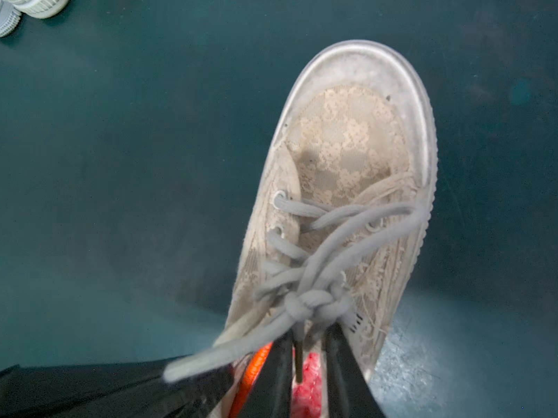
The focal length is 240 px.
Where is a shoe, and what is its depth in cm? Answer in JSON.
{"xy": [347, 124], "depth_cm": 13.9}
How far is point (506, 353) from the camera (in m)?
0.138
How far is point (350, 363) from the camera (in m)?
0.074
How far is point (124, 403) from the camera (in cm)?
8.3
